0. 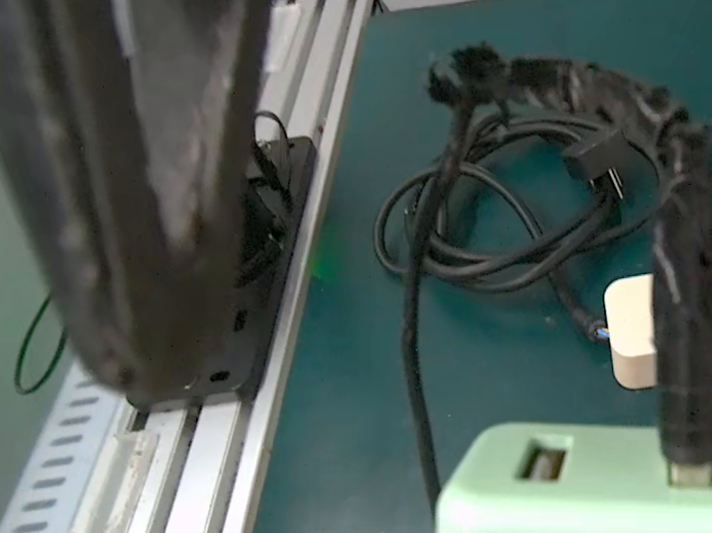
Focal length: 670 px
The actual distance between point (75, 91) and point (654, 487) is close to 7 cm.
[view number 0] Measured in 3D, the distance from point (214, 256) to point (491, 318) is 30 cm.
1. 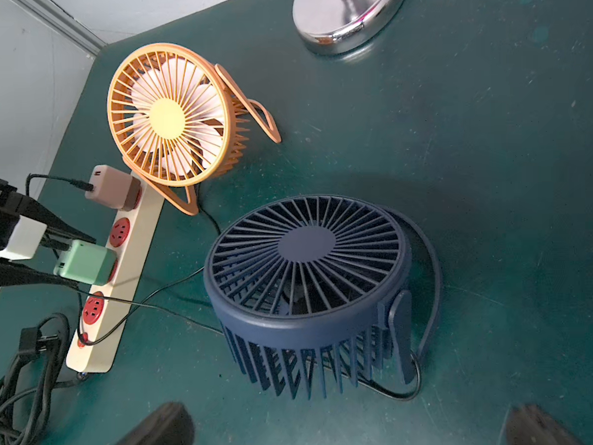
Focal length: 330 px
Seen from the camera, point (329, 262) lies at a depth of 20 cm.
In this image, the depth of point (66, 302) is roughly 54 cm.
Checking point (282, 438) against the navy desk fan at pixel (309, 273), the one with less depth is the navy desk fan at pixel (309, 273).
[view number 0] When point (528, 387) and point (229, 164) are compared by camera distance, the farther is point (528, 387).
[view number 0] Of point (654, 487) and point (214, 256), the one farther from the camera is point (214, 256).
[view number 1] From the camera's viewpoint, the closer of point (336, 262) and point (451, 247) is point (336, 262).
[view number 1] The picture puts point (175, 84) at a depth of 37 cm.
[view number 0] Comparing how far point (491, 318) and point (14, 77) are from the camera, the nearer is point (14, 77).
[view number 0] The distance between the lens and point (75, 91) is 8 cm.
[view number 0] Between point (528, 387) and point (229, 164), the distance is 27 cm.
